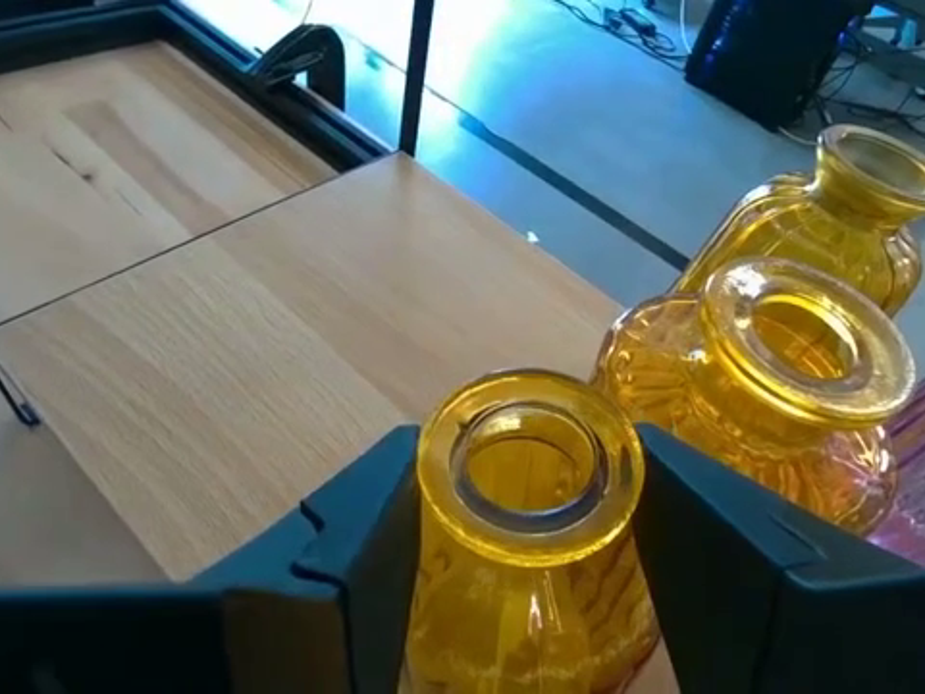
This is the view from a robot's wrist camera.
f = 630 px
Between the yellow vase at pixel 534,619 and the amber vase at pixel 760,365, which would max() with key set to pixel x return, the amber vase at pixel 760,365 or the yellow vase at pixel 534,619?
the amber vase
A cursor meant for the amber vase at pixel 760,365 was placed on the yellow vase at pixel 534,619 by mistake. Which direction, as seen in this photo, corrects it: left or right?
right
